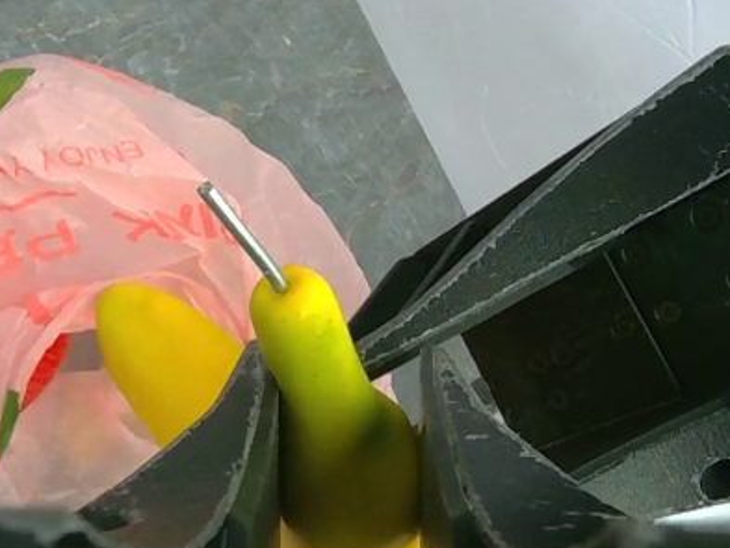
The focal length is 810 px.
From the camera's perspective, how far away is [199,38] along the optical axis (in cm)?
59.3

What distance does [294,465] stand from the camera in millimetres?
121

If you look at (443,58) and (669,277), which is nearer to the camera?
(669,277)

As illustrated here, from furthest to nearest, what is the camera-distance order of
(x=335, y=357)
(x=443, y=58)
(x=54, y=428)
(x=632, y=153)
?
(x=443, y=58)
(x=54, y=428)
(x=632, y=153)
(x=335, y=357)

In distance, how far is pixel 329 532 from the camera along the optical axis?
0.403 feet

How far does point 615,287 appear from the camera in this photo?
17.2 cm

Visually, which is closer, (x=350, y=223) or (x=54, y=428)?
(x=54, y=428)

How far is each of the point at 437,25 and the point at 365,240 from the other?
0.921ft

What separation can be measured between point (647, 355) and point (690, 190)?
37mm

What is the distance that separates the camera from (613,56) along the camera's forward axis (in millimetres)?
720

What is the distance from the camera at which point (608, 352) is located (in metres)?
0.174

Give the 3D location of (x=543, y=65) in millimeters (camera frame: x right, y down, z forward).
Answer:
(168, -196, 754)

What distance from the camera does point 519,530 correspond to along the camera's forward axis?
0.071 m

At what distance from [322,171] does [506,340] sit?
1.549 feet

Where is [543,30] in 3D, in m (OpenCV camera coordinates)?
(0.167, -0.227, 0.747)

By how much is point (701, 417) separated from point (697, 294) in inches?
0.99

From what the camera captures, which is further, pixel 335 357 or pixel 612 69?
pixel 612 69

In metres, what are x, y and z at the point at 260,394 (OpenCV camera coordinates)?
(-0.015, 0.017, 0.117)

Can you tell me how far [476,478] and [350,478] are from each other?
0.124ft

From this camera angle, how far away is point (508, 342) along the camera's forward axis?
183 mm

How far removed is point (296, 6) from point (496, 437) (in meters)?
0.669

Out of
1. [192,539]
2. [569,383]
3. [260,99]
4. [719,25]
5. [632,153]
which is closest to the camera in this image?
[192,539]

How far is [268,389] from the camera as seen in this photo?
11.9 centimetres
